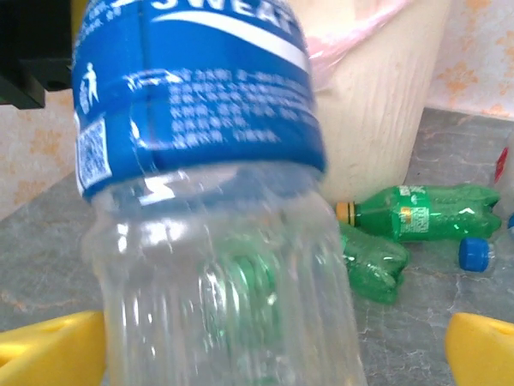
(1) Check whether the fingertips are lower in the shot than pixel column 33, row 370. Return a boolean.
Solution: False.
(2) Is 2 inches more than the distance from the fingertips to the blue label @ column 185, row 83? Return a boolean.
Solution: False
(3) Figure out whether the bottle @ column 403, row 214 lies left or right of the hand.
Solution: Right.
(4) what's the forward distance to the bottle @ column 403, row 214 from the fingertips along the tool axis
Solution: ~23.2 centimeters.
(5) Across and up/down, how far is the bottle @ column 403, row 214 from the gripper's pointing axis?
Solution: Right 12.7 centimeters, down 8.6 centimeters.
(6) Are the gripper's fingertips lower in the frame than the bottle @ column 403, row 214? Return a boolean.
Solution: True.
